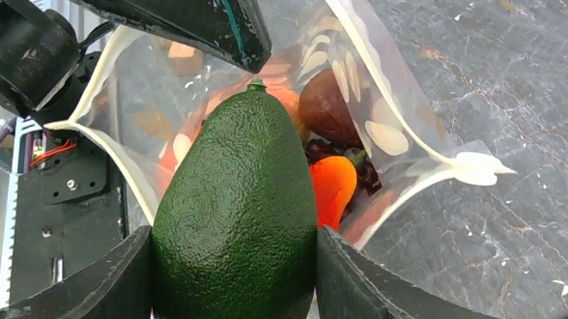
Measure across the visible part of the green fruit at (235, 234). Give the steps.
Physical span ≈ 5.2 cm
Edges: (152, 234), (316, 234)
Span in pixels = 316 − 152 = 164 px
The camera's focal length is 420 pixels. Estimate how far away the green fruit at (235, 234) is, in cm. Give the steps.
Distance = focal length × physical span / span in pixels = 420 × 5.2 / 164 = 13.3 cm
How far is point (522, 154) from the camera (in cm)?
35.5
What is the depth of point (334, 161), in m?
0.286
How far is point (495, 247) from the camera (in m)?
0.325
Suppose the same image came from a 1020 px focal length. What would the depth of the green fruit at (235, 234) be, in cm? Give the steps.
Distance = focal length × physical span / span in pixels = 1020 × 5.2 / 164 = 32.3 cm
